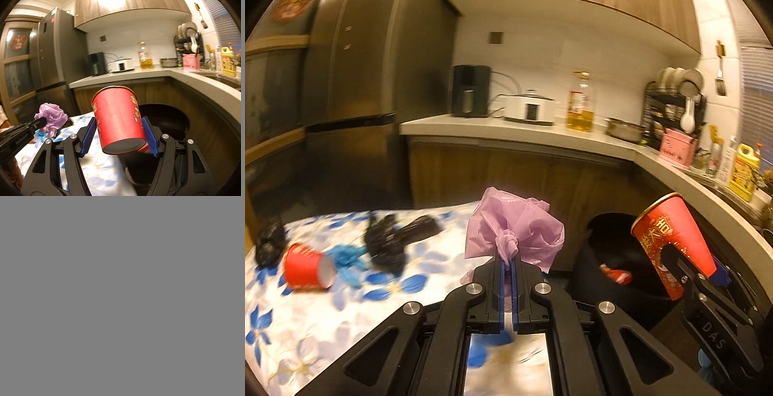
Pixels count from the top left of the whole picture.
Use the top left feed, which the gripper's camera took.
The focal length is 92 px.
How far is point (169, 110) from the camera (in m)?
0.295
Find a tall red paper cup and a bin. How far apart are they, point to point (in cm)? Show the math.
Tall red paper cup: at (118, 119), depth: about 9.9 cm
Bin: at (165, 114), depth: about 31.2 cm
Gap in the image plane: about 18.4 cm
Depth gap = 31.2 - 9.9 = 21.3 cm
Total distance = sqrt(gap in the image plane^2 + depth gap^2) = sqrt(18.4^2 + 21.3^2) = 28.1 cm
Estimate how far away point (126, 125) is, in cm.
9.3
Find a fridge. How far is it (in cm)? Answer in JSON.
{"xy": [60, 52], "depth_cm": 73.2}
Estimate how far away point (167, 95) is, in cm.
74.2
